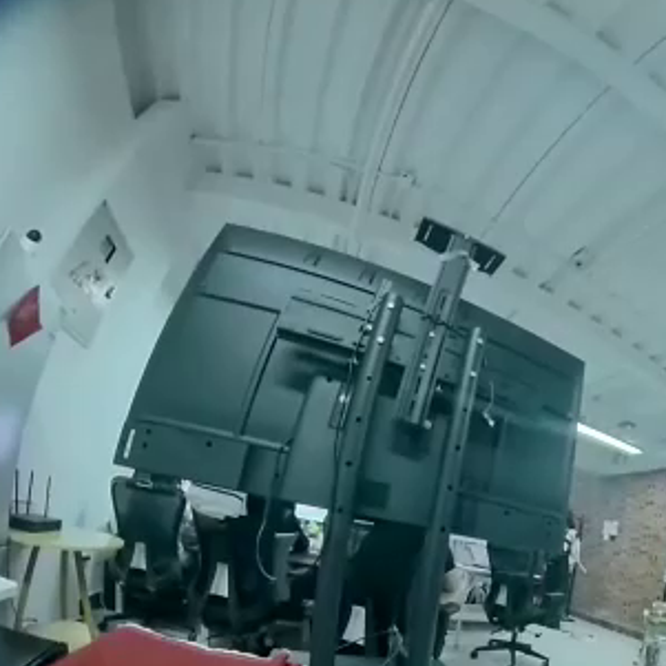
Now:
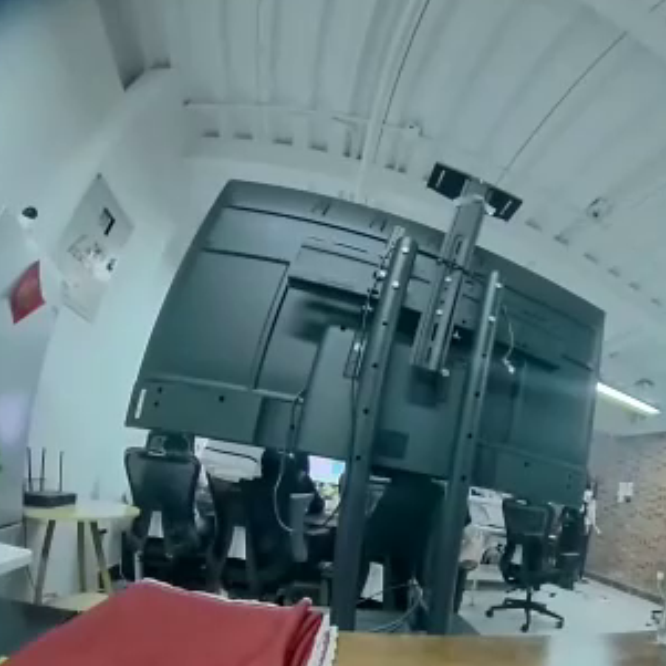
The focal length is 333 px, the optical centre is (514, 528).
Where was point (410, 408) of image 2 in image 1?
[393, 459]
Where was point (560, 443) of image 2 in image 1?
[540, 491]
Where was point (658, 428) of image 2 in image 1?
[640, 467]
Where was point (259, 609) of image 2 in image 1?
[240, 660]
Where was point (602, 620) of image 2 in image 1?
[587, 661]
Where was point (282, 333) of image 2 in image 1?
[270, 381]
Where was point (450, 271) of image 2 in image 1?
[434, 326]
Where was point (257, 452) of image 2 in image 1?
[242, 494]
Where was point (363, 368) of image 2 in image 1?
[348, 420]
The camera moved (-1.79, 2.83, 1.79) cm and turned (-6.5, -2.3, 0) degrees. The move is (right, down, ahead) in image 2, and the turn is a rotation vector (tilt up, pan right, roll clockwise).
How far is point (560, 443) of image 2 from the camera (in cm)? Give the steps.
In image 1: (540, 491)
Lens distortion: small
Without the rotation = (540, 491) rotated by (6.5, 2.3, 0) degrees = (554, 452)
Parallax in y = 452 − 443 = 9 px, too small to triangulate
Depth by eye ≈ 98.8 cm
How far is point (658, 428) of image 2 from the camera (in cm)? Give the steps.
In image 1: (640, 467)
Lens distortion: too large to triangulate
Depth by eye ≈ 487.6 cm
